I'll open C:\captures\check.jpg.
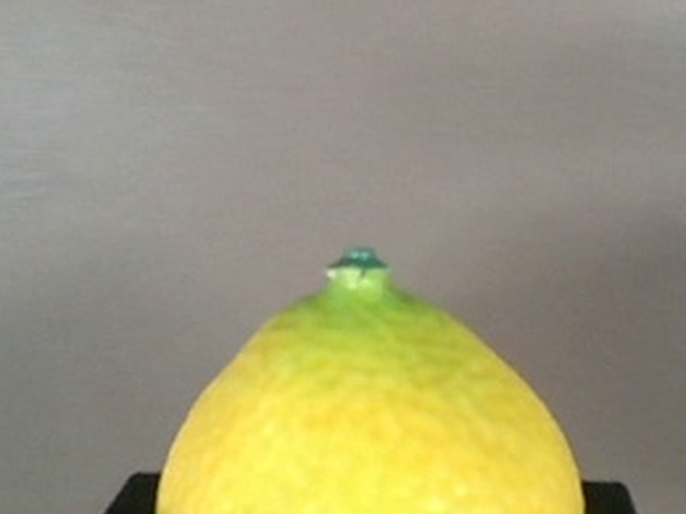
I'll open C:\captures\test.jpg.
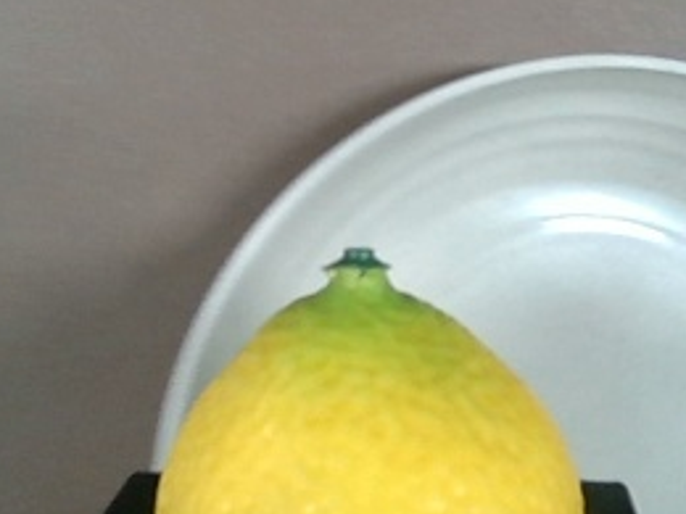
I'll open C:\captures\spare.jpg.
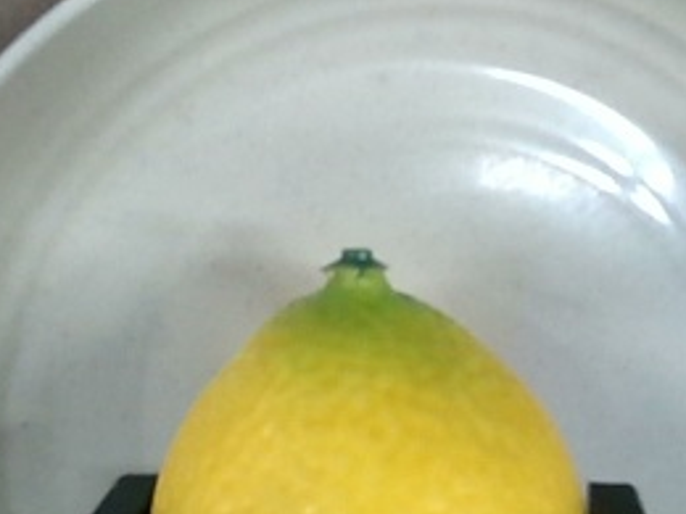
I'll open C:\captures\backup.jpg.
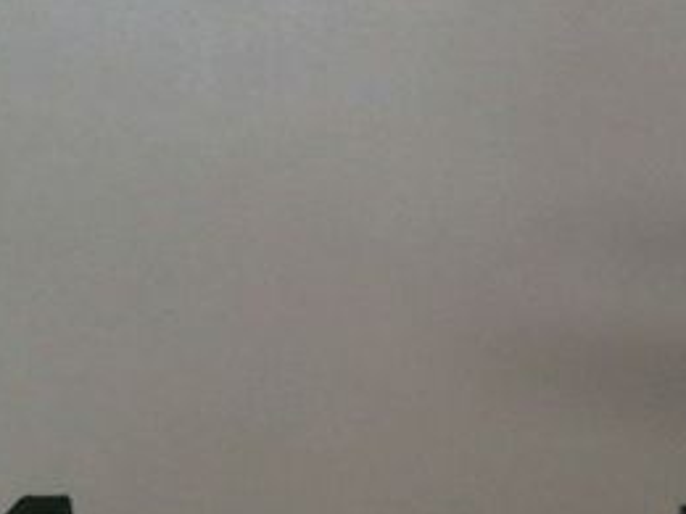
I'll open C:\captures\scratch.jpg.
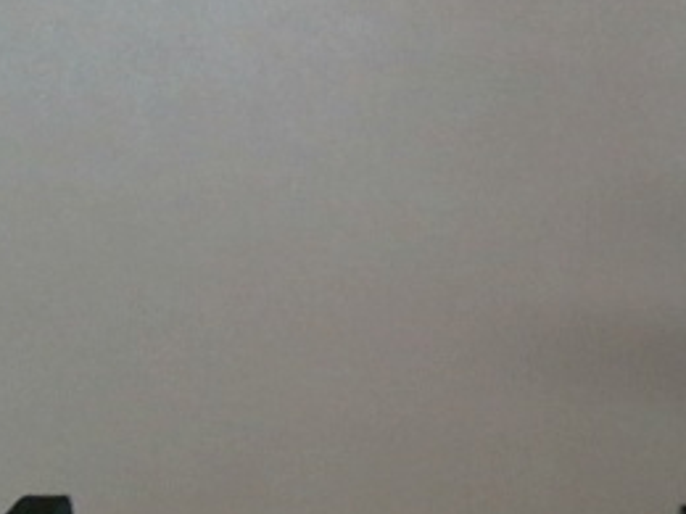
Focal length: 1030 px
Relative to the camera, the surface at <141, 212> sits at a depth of 633 mm.
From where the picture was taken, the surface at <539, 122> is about 595 mm away.
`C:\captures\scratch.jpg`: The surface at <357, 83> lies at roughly 606 mm from the camera.
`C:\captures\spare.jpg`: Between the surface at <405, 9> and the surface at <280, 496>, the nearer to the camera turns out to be the surface at <280, 496>.
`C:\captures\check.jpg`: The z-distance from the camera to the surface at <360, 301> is 134 mm.
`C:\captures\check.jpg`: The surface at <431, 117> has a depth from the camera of 288 mm.
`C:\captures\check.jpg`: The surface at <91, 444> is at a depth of 305 mm.
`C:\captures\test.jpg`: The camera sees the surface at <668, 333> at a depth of 244 mm.
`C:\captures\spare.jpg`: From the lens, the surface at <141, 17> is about 160 mm away.
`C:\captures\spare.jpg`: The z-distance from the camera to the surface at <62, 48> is 155 mm.
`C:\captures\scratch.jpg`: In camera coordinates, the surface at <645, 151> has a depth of 590 mm.
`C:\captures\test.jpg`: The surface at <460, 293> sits 239 mm from the camera.
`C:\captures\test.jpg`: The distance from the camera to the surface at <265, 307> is 230 mm.
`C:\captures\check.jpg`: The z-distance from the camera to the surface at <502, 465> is 125 mm.
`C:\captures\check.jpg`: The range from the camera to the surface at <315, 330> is 132 mm.
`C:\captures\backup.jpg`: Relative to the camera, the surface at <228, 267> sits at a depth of 641 mm.
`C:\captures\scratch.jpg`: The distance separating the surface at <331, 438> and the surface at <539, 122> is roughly 230 mm.
